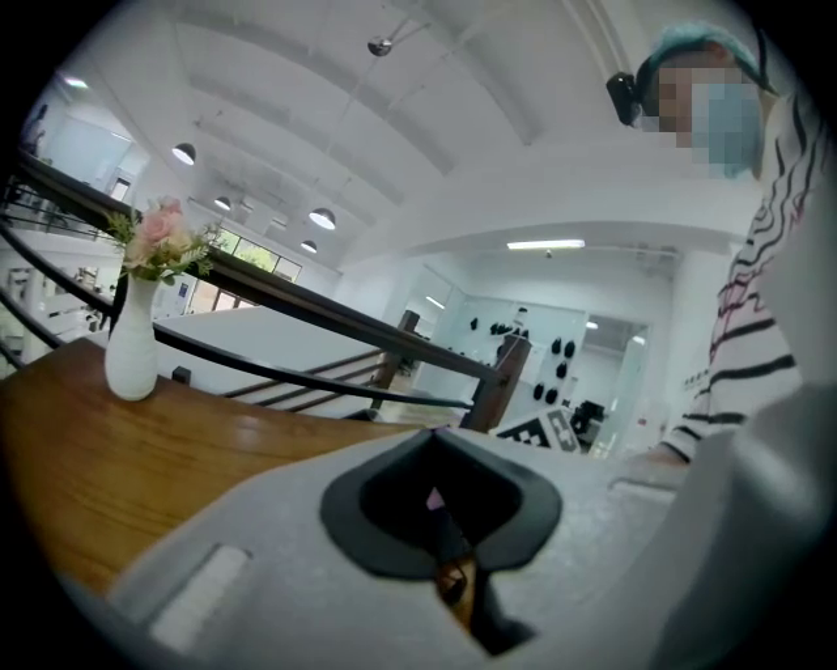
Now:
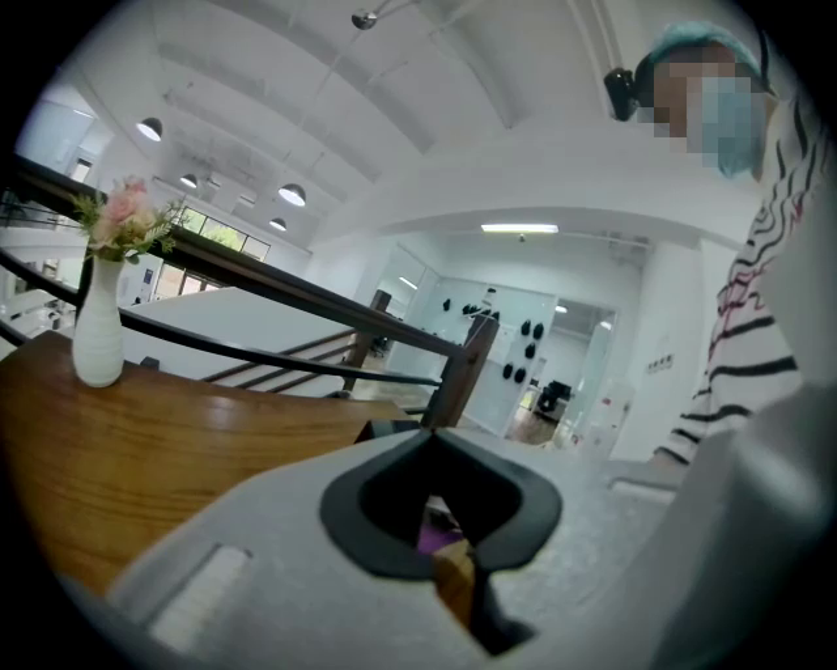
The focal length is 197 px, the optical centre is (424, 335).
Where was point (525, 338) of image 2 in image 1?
[555, 356]
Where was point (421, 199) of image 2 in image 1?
[447, 220]
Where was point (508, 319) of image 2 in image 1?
[537, 338]
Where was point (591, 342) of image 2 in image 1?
[624, 358]
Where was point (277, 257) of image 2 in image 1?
[309, 277]
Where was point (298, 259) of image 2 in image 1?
[329, 280]
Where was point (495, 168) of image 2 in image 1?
[518, 185]
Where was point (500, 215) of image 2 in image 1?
[523, 232]
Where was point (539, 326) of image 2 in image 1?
[570, 344]
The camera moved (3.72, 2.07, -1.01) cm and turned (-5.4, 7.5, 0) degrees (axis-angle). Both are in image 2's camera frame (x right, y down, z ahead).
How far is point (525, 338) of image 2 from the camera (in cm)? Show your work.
Same point in image 1: (555, 356)
Lens distortion: too large to triangulate
Depth by eye ≈ 391.8 cm
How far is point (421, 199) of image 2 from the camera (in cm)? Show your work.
Same point in image 1: (447, 220)
Lens distortion: too large to triangulate
Depth by eye ≈ 243.2 cm
